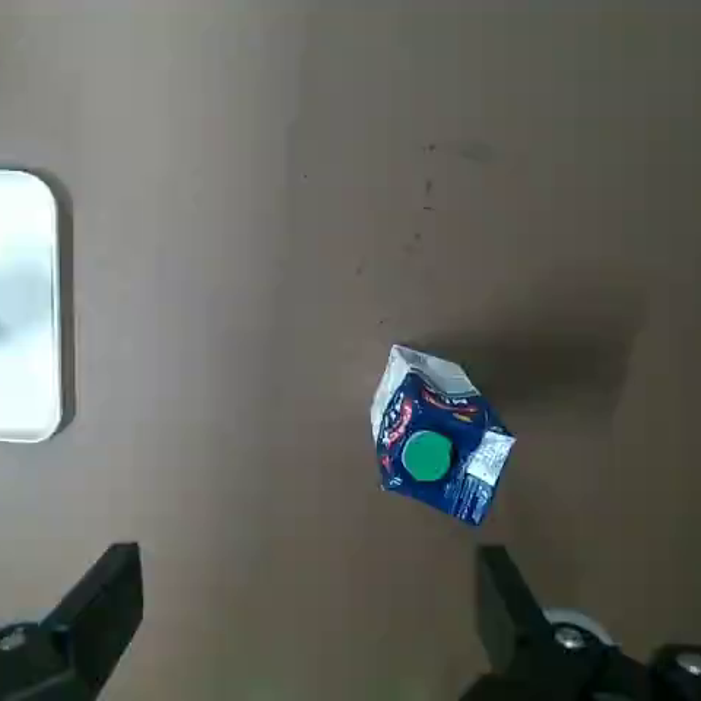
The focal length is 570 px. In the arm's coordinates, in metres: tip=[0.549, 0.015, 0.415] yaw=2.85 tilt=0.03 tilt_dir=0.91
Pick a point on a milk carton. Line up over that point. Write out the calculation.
Milk carton: pixel (435, 453)
Where the gripper would land: (341, 346)
Offset right in the image ≈ 0.068 m
Offset up in the image ≈ -0.048 m
Image right, in the arm's axes = (cos(yaw), sin(yaw)) = (cos(2.85), sin(2.85)) = (-0.958, 0.287)
Image up, in the arm's axes = (-sin(yaw), cos(yaw)) = (-0.287, -0.958)
Move = offset right × image right + offset up × image up = 0.068 × (-0.958, 0.287) + (-0.048) × (-0.287, -0.958) = (-0.051, 0.066) m
Target = tip + move = (0.549, 0.015) + (-0.051, 0.066) = (0.498, 0.081) m
Length of the move = √((-0.051)² + 0.066²) = 0.083 m
Lined up before moving (within 0.02 m)? 0.083 ≥ 0.02, so no
